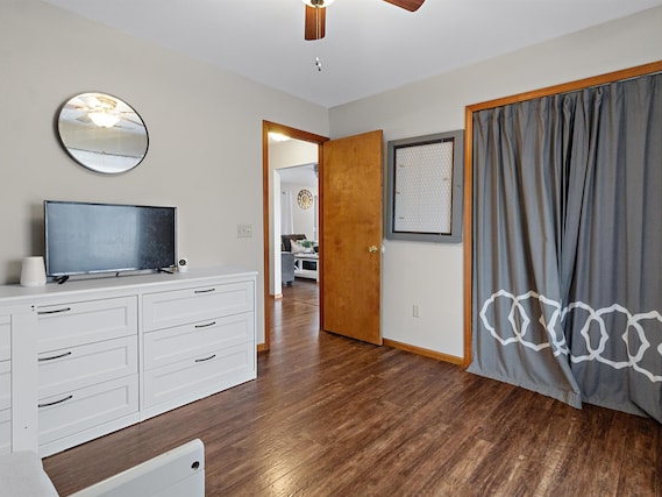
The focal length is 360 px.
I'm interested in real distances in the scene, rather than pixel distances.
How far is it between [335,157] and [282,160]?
219cm

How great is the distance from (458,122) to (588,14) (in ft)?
3.39

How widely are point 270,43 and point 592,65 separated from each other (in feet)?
7.21

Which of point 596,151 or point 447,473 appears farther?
point 596,151

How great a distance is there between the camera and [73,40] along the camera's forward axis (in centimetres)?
231

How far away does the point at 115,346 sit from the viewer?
2.08 metres

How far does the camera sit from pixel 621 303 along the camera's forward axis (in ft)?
7.39

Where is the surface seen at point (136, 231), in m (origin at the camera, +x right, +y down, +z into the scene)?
(-1.31, -0.12, 2.48)

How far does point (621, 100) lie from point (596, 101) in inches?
5.2

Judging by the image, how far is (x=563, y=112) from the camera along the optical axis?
2.45 meters

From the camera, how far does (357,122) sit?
149 inches

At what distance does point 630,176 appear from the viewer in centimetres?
218

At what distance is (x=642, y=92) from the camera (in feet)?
7.02

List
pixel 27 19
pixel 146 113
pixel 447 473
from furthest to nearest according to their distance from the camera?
pixel 146 113 > pixel 27 19 > pixel 447 473

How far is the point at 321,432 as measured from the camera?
6.81 feet

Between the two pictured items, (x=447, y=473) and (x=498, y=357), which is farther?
(x=498, y=357)

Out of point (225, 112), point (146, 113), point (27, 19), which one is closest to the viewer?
point (27, 19)

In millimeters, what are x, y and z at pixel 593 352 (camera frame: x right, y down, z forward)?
(1743, 686, 2361)

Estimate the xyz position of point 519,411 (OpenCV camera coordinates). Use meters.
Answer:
(1.20, 1.04, 2.28)

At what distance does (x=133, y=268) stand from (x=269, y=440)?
1.43 meters

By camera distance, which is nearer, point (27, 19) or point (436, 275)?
point (27, 19)

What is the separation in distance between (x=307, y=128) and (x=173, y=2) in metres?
1.78

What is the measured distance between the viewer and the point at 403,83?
10.9ft
